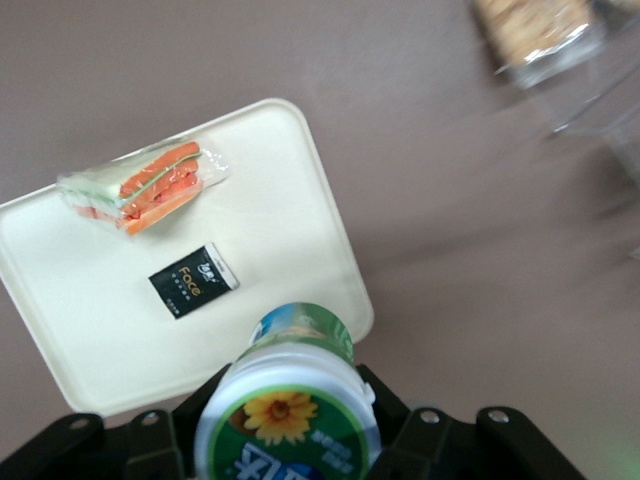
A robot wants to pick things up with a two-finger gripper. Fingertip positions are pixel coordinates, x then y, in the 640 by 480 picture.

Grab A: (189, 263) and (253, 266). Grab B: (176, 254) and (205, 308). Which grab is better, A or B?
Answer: B

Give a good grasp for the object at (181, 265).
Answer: [[177, 248], [215, 307]]

